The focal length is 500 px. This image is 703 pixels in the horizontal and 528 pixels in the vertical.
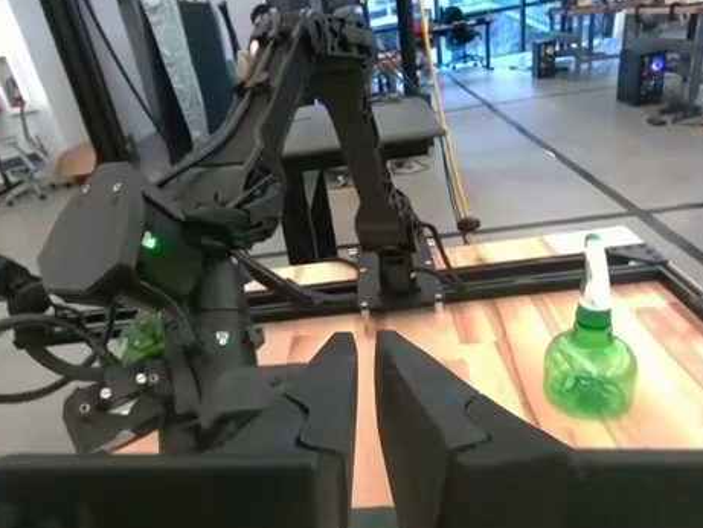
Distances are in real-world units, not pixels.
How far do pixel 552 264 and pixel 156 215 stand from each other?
2.134ft

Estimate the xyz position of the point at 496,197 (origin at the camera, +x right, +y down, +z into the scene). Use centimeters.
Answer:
(92.4, -42.6, 325.3)

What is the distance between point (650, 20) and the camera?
181.63 inches

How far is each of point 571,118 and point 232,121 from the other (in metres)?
4.920

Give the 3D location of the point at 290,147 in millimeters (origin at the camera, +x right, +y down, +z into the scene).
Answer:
(-147, -277, 1174)

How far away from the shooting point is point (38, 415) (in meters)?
1.914

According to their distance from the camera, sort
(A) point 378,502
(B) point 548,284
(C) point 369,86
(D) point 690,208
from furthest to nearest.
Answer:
(D) point 690,208 → (B) point 548,284 → (C) point 369,86 → (A) point 378,502

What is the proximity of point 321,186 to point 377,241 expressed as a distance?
70.4 cm

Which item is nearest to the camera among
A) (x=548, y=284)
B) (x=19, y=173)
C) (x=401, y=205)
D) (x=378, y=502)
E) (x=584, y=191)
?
(x=378, y=502)

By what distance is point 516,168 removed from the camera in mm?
3696

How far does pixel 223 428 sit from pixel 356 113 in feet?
1.315

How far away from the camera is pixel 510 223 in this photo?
9.520ft

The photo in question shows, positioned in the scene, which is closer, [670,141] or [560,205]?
[560,205]

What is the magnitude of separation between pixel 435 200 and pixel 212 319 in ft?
10.114

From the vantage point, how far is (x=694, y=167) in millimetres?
3227

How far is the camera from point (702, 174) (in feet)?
10.216

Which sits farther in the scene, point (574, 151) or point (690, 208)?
point (574, 151)

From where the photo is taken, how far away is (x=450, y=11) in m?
5.718

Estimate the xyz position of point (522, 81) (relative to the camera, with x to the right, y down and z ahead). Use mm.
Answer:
(1977, -2122, 5900)

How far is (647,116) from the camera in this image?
4.322 meters

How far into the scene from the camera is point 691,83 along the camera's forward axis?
4.146 meters

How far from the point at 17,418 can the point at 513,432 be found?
7.833 ft

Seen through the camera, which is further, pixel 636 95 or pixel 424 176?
pixel 636 95
